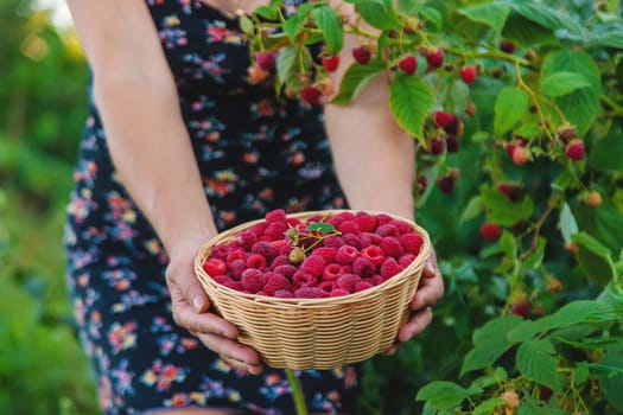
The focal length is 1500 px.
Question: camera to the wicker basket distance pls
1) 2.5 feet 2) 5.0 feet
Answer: 2

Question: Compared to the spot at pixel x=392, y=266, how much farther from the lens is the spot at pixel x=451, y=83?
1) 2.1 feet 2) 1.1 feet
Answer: 2

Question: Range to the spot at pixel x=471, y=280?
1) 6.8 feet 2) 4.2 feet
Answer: 1

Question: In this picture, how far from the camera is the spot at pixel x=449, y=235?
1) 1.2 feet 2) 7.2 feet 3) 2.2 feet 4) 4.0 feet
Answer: 2

